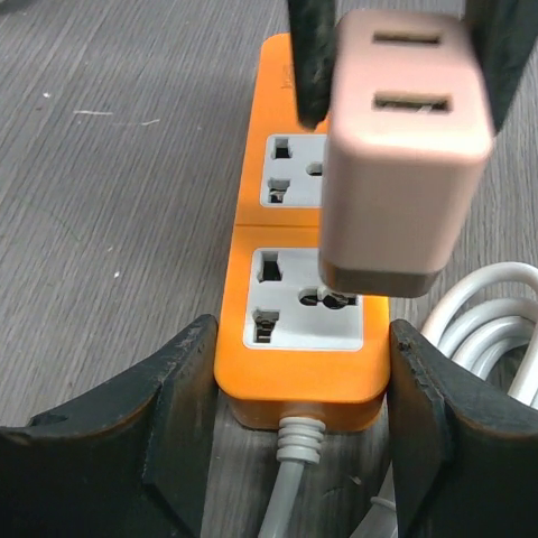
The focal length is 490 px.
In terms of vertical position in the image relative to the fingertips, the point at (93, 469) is further down.
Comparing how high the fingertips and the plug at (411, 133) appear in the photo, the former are lower.
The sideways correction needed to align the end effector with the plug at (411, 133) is 1.8 centimetres right.
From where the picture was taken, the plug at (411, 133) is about 7.2 centimetres away.
